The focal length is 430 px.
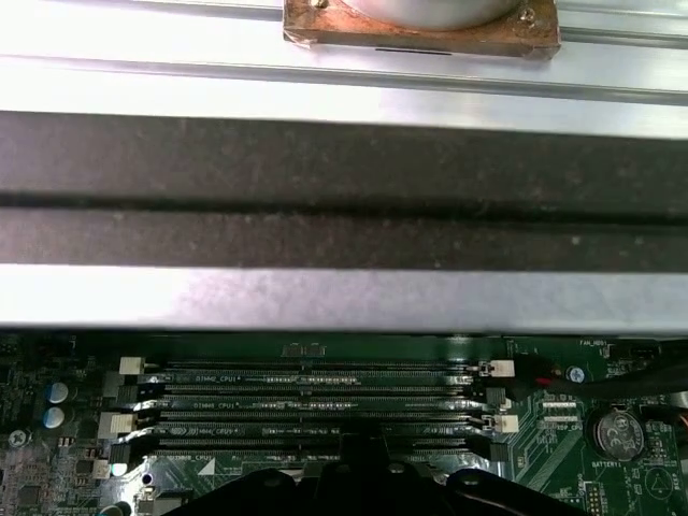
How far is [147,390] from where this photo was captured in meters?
0.167

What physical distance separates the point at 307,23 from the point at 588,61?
0.165 metres

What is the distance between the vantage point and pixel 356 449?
0.120 meters

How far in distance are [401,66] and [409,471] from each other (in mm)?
213

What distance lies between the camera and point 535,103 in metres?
0.240

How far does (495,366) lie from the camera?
16.7 centimetres

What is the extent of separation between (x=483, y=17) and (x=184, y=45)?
16.7cm

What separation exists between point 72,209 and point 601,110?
0.918ft

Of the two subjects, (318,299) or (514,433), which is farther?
(514,433)

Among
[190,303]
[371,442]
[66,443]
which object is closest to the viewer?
[190,303]

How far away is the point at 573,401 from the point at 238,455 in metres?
0.143

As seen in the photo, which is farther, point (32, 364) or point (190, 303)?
point (32, 364)

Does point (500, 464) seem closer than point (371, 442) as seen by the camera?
No

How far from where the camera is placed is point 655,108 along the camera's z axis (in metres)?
0.244

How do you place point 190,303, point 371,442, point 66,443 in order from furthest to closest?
point 66,443 > point 371,442 > point 190,303

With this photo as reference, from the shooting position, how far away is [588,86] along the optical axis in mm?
244

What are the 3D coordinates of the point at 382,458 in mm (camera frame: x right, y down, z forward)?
(10, 52, 112)

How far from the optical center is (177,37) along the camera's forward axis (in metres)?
0.234

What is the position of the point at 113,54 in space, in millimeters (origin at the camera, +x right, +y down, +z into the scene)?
(-126, -114, 229)

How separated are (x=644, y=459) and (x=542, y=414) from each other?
4.8 cm

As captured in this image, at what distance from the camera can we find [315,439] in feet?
0.560

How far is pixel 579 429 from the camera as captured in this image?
0.180m

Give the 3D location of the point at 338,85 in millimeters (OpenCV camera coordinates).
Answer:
(-4, -99, 235)
